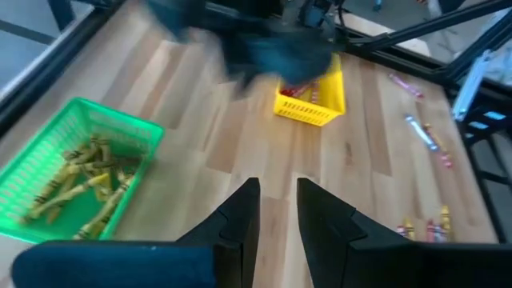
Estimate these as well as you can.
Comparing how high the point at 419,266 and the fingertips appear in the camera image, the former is lower.
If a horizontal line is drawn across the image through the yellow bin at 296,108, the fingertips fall below it.
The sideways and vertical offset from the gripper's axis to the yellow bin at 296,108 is 50 mm right and 29 mm down.
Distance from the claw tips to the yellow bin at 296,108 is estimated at 315 mm.
